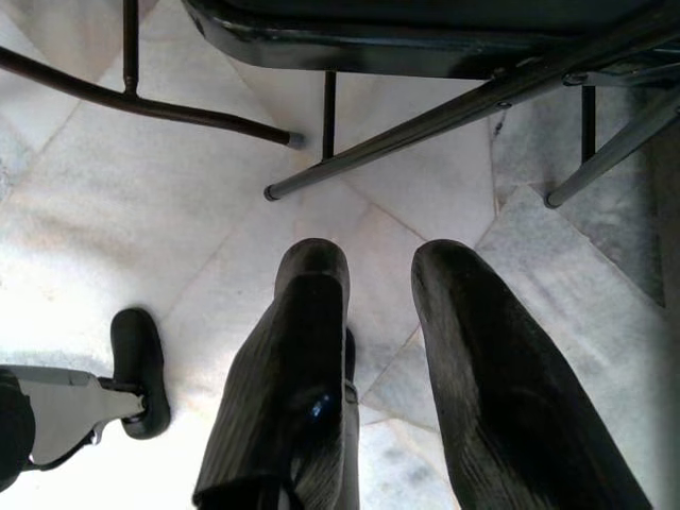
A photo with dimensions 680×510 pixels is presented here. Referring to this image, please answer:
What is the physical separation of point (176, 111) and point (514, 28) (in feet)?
1.419

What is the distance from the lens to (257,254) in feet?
2.131

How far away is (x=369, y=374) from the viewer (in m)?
0.640

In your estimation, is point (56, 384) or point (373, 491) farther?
point (373, 491)

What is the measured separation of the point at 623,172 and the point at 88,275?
82.6 cm

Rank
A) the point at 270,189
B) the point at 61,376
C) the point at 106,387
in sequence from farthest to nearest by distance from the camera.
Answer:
the point at 270,189 → the point at 106,387 → the point at 61,376

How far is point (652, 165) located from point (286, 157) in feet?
1.777

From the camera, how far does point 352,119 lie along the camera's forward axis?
650 millimetres

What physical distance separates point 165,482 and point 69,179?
48.7 cm

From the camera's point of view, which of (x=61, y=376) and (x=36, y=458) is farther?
(x=61, y=376)

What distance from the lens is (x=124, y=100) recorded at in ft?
1.694

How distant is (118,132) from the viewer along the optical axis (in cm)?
66.2

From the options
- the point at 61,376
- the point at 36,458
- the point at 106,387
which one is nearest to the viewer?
the point at 36,458

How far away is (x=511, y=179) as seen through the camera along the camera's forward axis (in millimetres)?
645

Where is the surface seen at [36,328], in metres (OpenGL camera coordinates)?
(-0.470, -0.120, -0.660)

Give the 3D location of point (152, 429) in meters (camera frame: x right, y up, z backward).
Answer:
(-0.272, -0.258, -0.617)

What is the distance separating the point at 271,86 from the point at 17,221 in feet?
1.472

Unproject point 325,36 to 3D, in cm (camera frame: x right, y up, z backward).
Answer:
(-0.9, 13.0, -25.8)

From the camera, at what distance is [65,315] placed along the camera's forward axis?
659mm

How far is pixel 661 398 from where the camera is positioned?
2.063ft

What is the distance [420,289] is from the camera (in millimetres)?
98

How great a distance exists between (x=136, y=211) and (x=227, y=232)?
14.7 centimetres

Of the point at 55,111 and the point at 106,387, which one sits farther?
the point at 55,111
